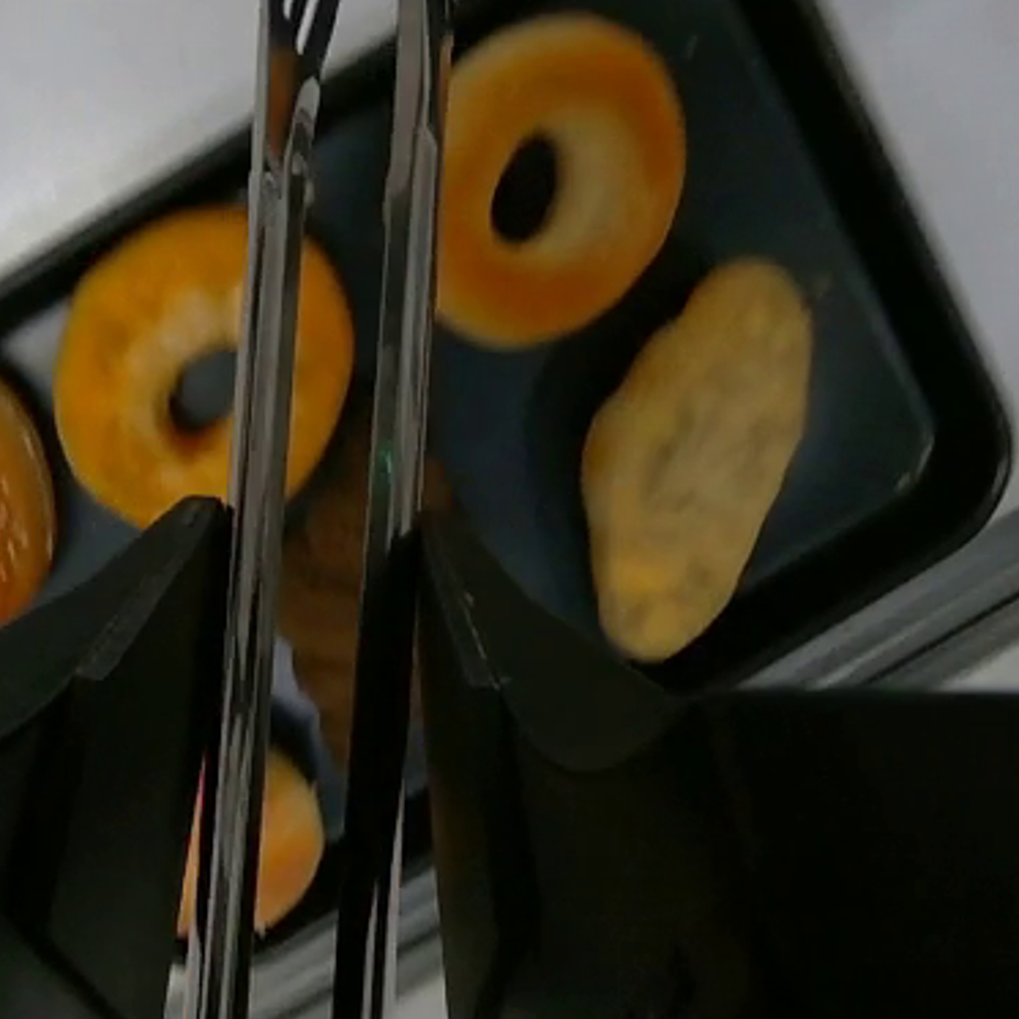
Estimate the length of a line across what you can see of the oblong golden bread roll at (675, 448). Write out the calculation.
Real span ≈ 6.3 cm
Opposite edges: (597, 413), (777, 494)
Span in pixels = √((777 − 597)² + (494 − 413)²) = 197 px
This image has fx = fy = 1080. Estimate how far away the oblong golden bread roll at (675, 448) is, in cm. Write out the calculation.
Depth = focal length × real span / span in pixels = 1080 × 6.3 / 197 = 34.5 cm
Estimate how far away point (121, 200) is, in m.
0.331
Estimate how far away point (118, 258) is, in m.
0.306
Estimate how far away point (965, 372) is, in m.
0.349
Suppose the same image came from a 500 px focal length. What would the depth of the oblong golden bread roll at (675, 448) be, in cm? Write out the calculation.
Depth = focal length × real span / span in pixels = 500 × 6.3 / 197 = 16.0 cm
